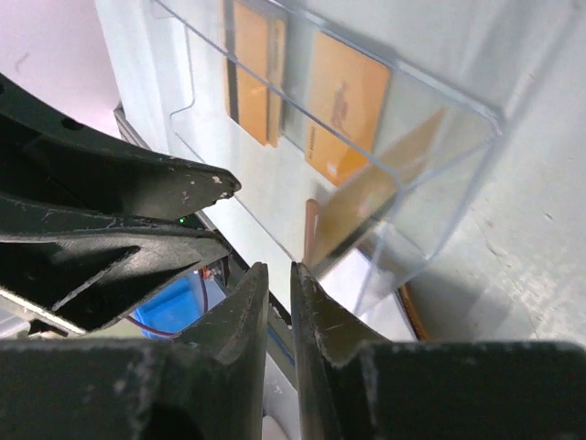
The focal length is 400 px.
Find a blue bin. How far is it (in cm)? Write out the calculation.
Position in the image: (168, 313)
Endpoints: (149, 325), (193, 296)
Span in pixels = sqrt((193 - 149)^2 + (325 - 296)^2) = 53 px
Physical span: about 10.3 cm
Distance from the camera = focal length * physical span / span in pixels = 400 * 10.3 / 53 = 77.7 cm
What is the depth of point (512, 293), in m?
0.185
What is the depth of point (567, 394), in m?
0.032
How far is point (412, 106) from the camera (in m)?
0.187
